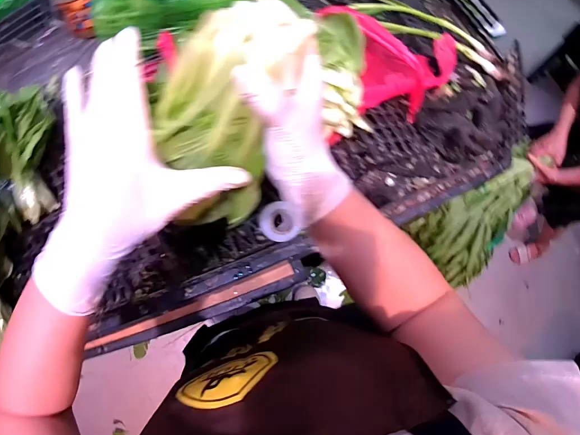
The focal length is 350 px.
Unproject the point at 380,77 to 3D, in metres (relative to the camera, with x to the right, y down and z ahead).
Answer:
(0.172, -0.266, 0.607)

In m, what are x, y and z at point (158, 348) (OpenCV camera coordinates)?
(-0.518, 0.516, 1.228)

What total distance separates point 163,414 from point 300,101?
260 millimetres

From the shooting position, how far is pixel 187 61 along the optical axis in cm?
19.7

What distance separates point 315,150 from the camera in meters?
0.260

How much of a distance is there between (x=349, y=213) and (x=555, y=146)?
3.245ft

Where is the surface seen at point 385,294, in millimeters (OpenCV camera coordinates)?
(85, 69, 297)

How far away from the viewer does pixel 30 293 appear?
19.6 centimetres

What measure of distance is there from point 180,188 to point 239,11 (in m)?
0.119

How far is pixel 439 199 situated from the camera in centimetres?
62.0

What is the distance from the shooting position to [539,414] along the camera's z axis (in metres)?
0.143

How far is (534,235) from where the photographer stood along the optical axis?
1460mm

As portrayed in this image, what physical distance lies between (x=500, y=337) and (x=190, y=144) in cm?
161.3

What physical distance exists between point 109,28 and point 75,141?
1.129 feet

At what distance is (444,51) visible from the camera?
62.3cm

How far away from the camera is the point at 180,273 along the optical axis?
1.807ft

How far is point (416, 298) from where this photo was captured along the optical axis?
29.8 centimetres
